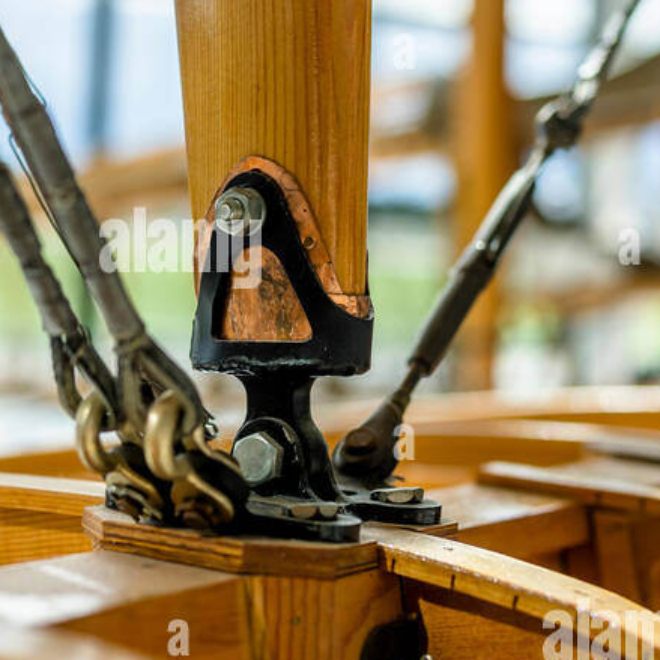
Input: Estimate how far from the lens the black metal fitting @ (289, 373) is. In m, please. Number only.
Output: 0.520
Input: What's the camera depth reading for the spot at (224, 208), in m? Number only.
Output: 0.513
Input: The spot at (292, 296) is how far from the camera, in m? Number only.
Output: 0.512
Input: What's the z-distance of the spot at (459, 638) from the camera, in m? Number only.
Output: 0.500
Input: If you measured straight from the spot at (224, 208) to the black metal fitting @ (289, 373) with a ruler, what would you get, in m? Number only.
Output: 0.054
